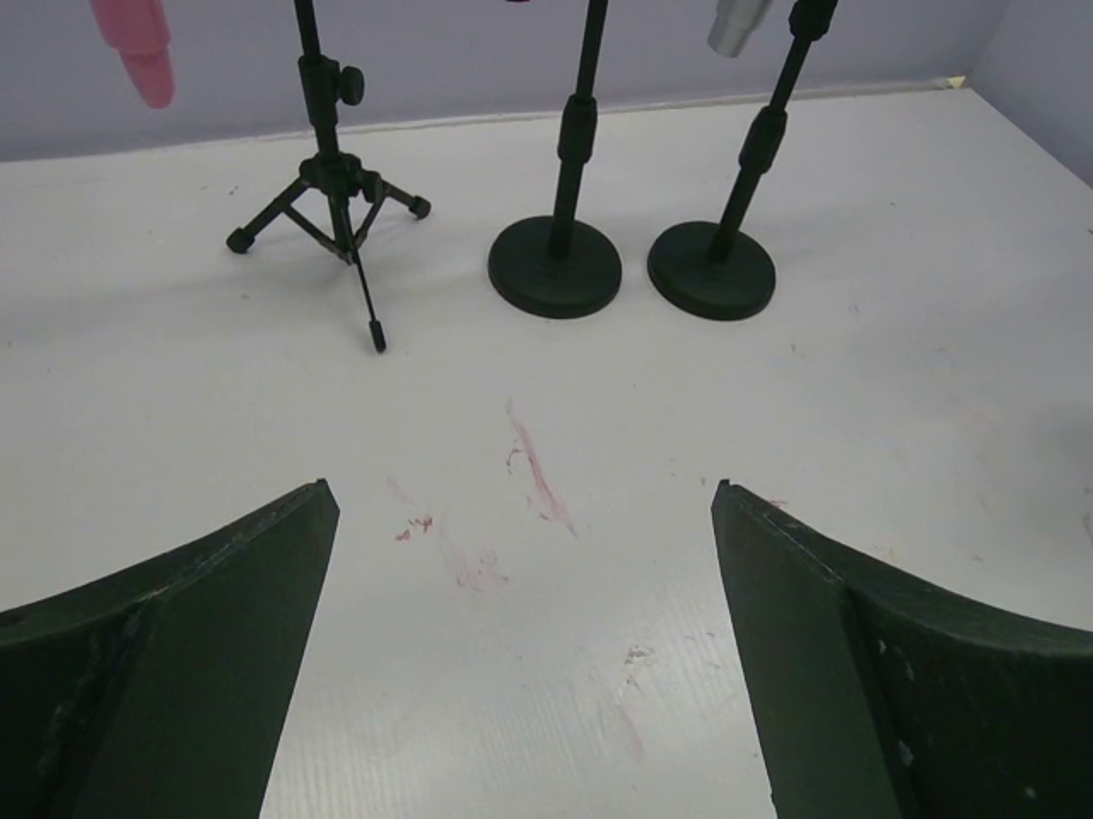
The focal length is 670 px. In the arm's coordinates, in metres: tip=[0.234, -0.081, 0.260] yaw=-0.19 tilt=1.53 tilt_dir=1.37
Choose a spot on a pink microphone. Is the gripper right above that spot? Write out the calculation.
Pink microphone: pixel (134, 29)
Spot straight below the gripper: (488, 741)
Error right in the image ≈ -0.199 m
Error up in the image ≈ 0.279 m
Image right, in the arm's axes = (cos(yaw), sin(yaw)) = (cos(-0.19), sin(-0.19)) = (0.982, -0.189)
Image up, in the arm's axes = (-sin(yaw), cos(yaw)) = (0.189, 0.982)
Move = error right × image right + error up × image up = -0.199 × (0.982, -0.189) + 0.279 × (0.189, 0.982) = (-0.143, 0.312) m
Goal = tip + move = (0.234, -0.081) + (-0.143, 0.312) = (0.091, 0.231) m
Length of the move = √((-0.143)² + 0.312²) = 0.343 m
Lined up (within 0.02 m)? 0.343 ≥ 0.02, so no
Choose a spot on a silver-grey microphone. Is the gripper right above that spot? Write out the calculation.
Silver-grey microphone: pixel (730, 46)
Spot straight below the gripper: (488, 741)
Error right in the image ≈ 0.132 m
Error up in the image ≈ 0.384 m
Image right, in the arm's axes = (cos(yaw), sin(yaw)) = (cos(-0.19), sin(-0.19)) = (0.982, -0.189)
Image up, in the arm's axes = (-sin(yaw), cos(yaw)) = (0.189, 0.982)
Move = error right × image right + error up × image up = 0.132 × (0.982, -0.189) + 0.384 × (0.189, 0.982) = (0.202, 0.352) m
Goal = tip + move = (0.234, -0.081) + (0.202, 0.352) = (0.436, 0.271) m
Length of the move = √(0.202² + 0.352²) = 0.406 m
Lined up (within 0.02 m)? 0.406 ≥ 0.02, so no
